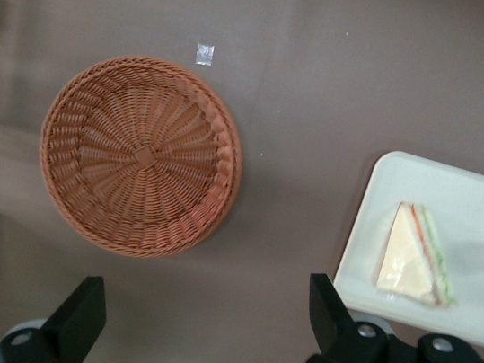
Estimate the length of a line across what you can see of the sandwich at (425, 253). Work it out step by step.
Actual size ≈ 12.9 cm
Edges: (412, 299), (433, 225)
Size in the image = √((433 - 412)² + (299 - 225)²) = 77 px
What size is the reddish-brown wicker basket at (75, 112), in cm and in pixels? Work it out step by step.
Actual size ≈ 29.5 cm
Edges: (39, 156), (242, 156)
Size in the image = 242 - 39 = 203 px
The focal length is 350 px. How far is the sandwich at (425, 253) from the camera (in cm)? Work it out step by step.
Distance from the camera = focal length × actual size / size in the image = 350 × 12.9 / 77 = 58.6 cm
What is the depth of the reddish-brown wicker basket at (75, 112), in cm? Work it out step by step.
Distance from the camera = focal length × actual size / size in the image = 350 × 29.5 / 203 = 50.9 cm
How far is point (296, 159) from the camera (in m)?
0.550
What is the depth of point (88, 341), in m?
0.131
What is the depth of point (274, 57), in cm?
53.1
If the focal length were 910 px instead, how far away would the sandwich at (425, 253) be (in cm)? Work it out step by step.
Distance from the camera = focal length × actual size / size in the image = 910 × 12.9 / 77 = 152.5 cm
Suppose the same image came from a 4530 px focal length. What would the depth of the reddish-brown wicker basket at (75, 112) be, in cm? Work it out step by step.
Distance from the camera = focal length × actual size / size in the image = 4530 × 29.5 / 203 = 658.3 cm
